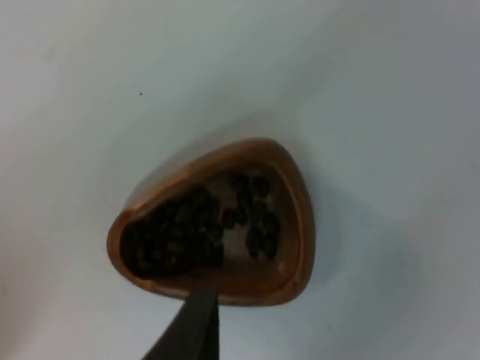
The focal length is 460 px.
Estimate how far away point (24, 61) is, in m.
0.221
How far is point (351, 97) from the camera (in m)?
0.227
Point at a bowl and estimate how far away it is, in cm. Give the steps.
Pixel: (247, 281)
Edge pixels: (113, 222), (313, 222)
Size in pixels = 313 − 113 = 200 px
Physical size ≈ 9.2 cm
Depth = focal length × physical size ÷ size in pixels = 460 × 9.2 ÷ 200 = 21.2 cm
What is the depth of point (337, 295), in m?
0.235
